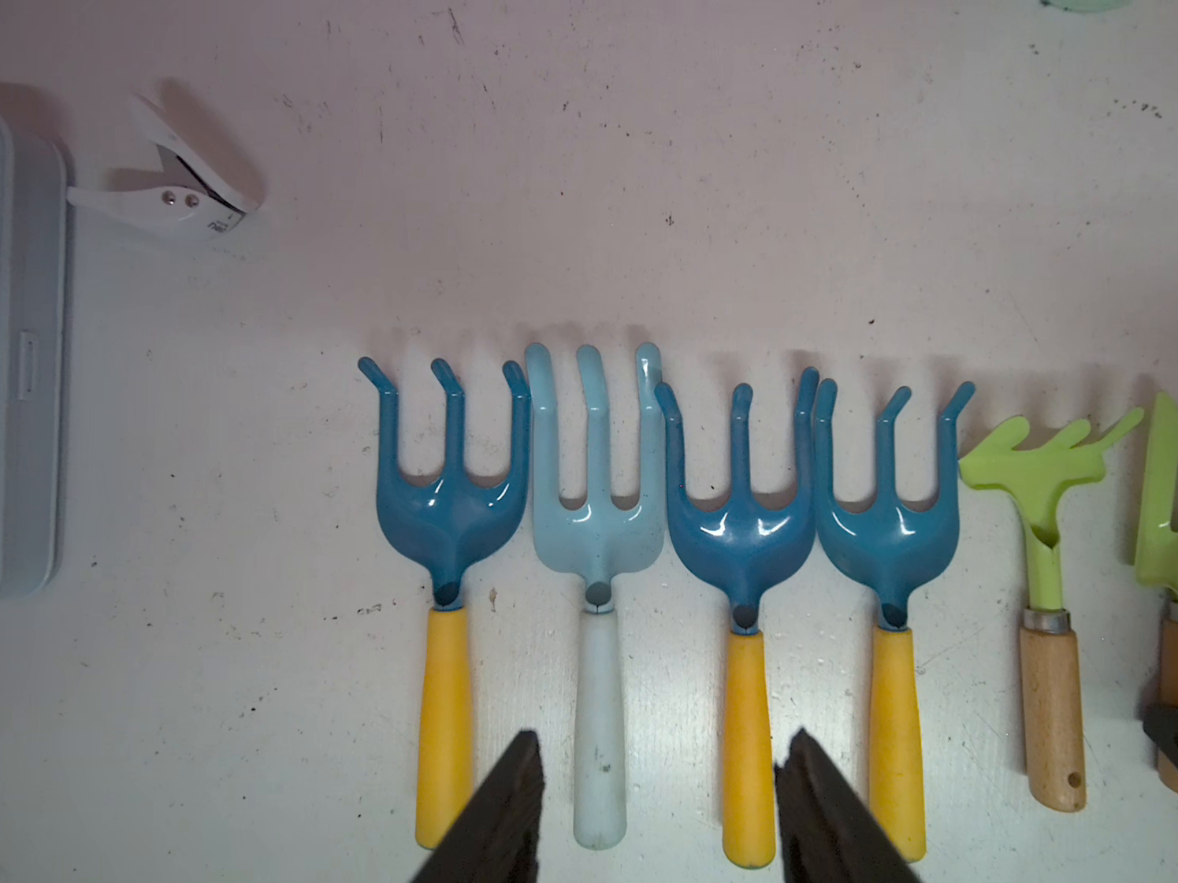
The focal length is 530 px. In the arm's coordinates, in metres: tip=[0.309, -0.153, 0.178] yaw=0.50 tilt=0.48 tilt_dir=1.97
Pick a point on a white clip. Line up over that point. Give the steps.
White clip: at (176, 211)
Where the gripper would land: (641, 577)
Gap right in the image: about -0.201 m
Gap up in the image: about 0.155 m
Image right, in the arm's axes = (cos(yaw), sin(yaw)) = (cos(0.50), sin(0.50)) = (0.878, 0.479)
Image up, in the arm's axes = (-sin(yaw), cos(yaw)) = (-0.479, 0.878)
Move = gap right * image right + gap up * image up = -0.201 * (0.878, 0.479) + 0.155 * (-0.479, 0.878) = (-0.251, 0.040) m
Target = tip + move = (0.309, -0.153) + (-0.251, 0.040) = (0.058, -0.113) m
Distance to move = sqrt((-0.251)^2 + 0.040^2) = 0.254 m
Already lined up (within 0.02 m)? 0.254 >= 0.02, so no
